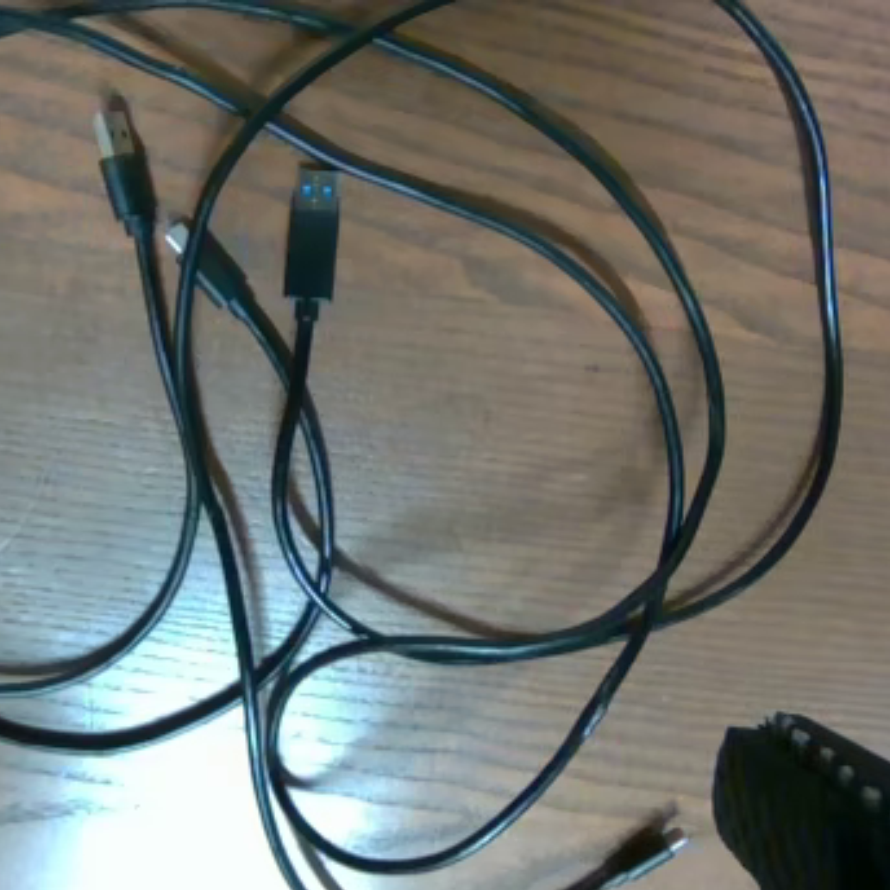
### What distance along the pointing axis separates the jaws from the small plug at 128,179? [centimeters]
around 18.7 cm

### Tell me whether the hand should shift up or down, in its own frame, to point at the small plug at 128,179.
up

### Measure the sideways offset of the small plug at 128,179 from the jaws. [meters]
left: 0.061 m

